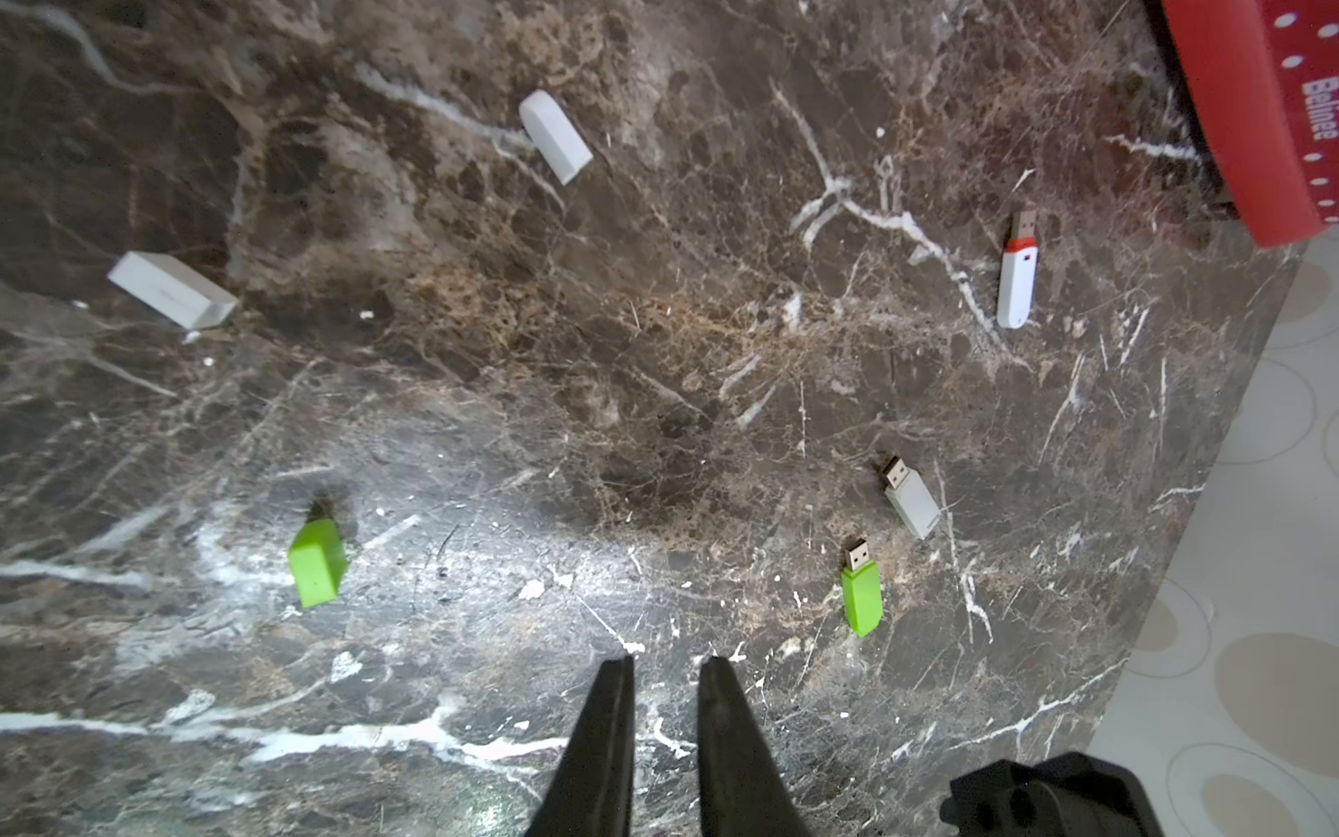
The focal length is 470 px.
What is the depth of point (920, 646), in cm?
30.1
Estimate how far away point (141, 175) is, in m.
0.111
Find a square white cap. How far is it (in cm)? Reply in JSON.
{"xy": [171, 289], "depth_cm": 10.5}
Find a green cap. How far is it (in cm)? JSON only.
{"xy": [316, 561], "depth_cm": 13.0}
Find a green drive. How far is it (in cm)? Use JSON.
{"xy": [862, 593], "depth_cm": 24.9}
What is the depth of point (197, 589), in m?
0.134
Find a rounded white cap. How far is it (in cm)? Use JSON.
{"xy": [554, 143], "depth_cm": 13.1}
